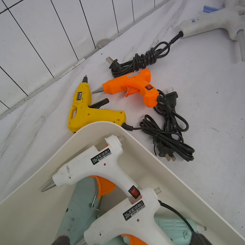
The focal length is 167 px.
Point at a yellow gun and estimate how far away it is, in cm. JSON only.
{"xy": [85, 113], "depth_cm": 31.0}
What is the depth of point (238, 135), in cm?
28.3
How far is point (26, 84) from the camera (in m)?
0.380
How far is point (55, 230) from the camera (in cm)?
26.0
